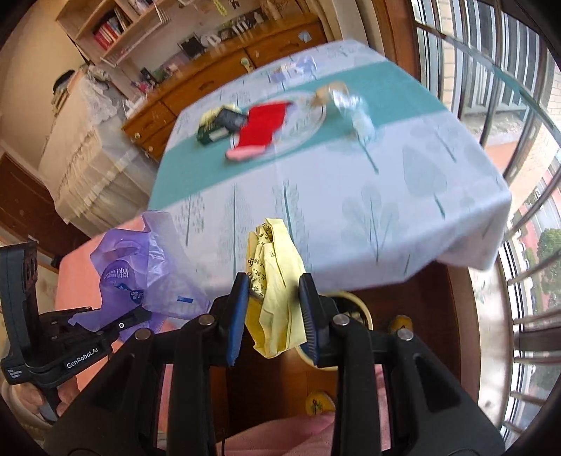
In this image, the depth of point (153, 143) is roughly 1091 mm.
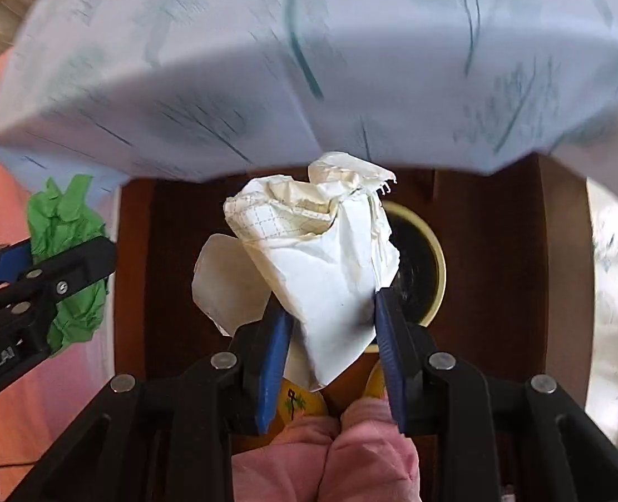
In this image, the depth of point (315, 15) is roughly 134 mm.
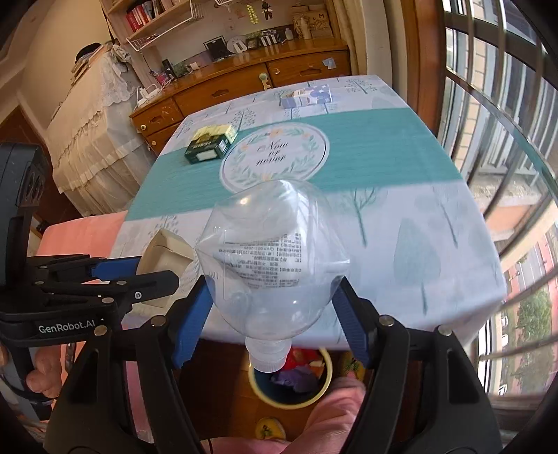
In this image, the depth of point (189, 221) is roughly 333 mm.
